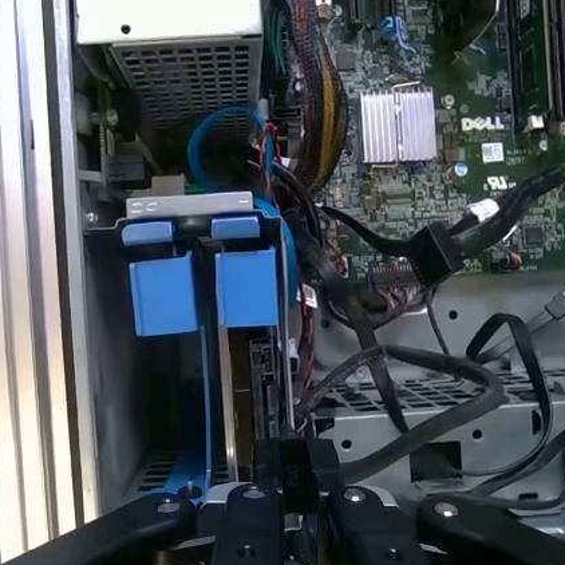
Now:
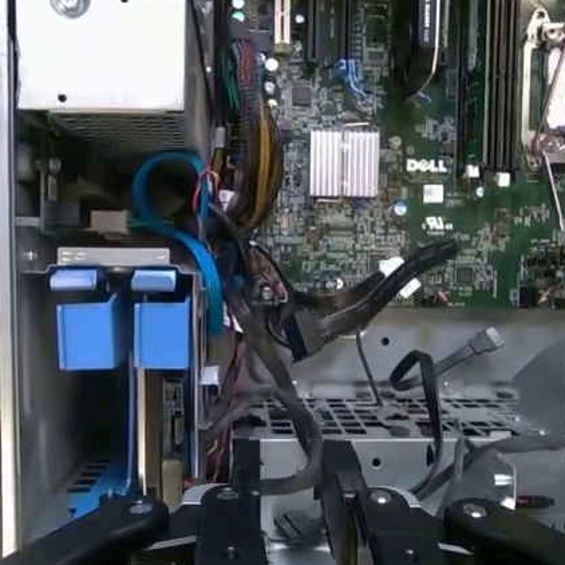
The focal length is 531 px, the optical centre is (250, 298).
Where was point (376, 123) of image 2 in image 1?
[427, 83]
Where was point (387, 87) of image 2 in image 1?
[435, 44]
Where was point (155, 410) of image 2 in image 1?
[242, 377]
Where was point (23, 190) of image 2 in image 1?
[81, 145]
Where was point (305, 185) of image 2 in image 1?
[357, 153]
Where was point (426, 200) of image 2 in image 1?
[485, 159]
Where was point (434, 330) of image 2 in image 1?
[504, 298]
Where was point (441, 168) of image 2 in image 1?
[498, 125]
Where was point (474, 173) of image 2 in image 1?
[538, 124]
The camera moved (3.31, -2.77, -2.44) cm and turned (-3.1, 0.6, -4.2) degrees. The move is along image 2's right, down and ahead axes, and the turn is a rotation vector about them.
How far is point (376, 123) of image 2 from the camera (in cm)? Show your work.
Match in image 1: (427, 83)
Lens distortion: small
Without the rotation = (427, 83) rotated by (3.1, -0.6, 4.2) degrees = (441, 63)
Shift in x = 441 - 376 = 65 px
Pixels from centre = 441 - 250 = 191 px
Depth = (focal length × move right - pixels from centre × move ahead) / shift = (531 × 3.31 - 191 × (-2.44)) / 65 = (1757.61 - (-466.04)) / 65 = 2223.65 / 65 = 34.2 cm
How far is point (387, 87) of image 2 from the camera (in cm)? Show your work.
Match in image 1: (435, 44)
Lens distortion: small
Without the rotation = (435, 44) rotated by (3.1, -0.6, 4.2) degrees = (453, 23)
Shift in x = 453 - 387 = 66 px
Pixels from centre = 453 - 250 = 203 px
Depth = (focal length × move right - pixels from centre × move ahead) / shift = (531 × 3.31 - 203 × (-2.44)) / 66 = (1757.61 - (-495.32)) / 66 = 2252.93 / 66 = 34.1 cm
